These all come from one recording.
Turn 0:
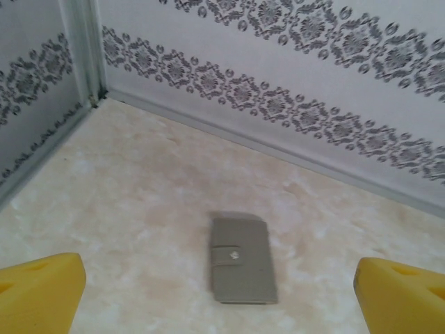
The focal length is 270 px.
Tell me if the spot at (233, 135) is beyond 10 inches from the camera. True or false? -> true
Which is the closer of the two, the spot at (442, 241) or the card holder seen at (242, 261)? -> the card holder seen at (242, 261)
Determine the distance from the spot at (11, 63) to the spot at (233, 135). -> 13.2 inches
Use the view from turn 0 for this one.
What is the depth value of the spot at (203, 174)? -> 17.0 inches
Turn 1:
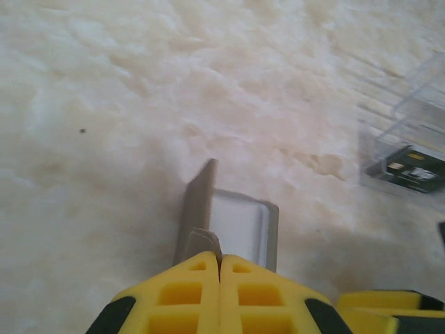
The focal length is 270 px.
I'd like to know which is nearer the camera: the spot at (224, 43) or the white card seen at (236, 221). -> the white card seen at (236, 221)
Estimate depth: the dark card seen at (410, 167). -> 10.8 inches
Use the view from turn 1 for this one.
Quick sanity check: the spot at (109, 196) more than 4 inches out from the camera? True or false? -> true
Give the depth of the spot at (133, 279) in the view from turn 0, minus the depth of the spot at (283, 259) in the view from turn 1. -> 3.1 inches
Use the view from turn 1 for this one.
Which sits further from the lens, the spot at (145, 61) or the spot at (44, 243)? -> the spot at (145, 61)
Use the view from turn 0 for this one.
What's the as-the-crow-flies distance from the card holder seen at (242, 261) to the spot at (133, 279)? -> 5.2 inches
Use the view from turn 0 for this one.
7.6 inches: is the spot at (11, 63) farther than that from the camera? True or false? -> true
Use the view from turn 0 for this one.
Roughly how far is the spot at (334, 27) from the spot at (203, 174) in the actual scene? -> 10.6 inches
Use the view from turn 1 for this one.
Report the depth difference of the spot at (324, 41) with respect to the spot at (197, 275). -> 10.7 inches
